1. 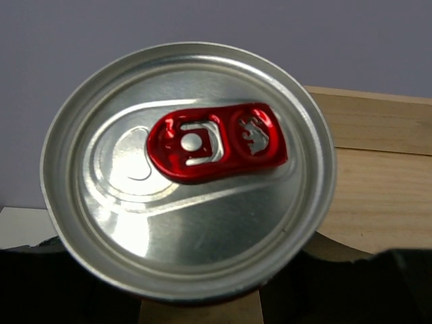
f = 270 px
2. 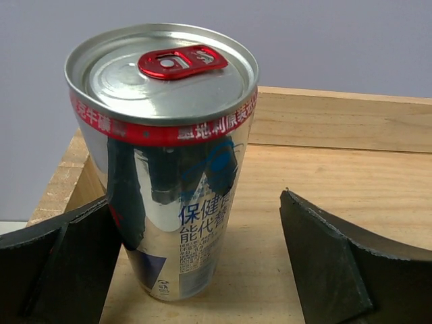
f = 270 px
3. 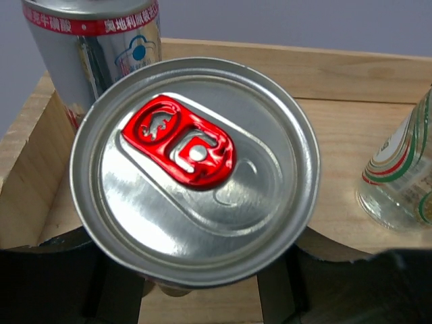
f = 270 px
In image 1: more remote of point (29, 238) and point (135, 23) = Point (29, 238)
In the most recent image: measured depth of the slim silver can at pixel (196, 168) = 8 cm
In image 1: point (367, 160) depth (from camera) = 24 cm
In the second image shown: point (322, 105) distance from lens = 22 cm
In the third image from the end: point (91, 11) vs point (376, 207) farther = Point (91, 11)
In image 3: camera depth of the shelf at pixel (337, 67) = 28 cm
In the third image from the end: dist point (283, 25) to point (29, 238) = 66 cm
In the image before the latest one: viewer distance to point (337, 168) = 24 cm
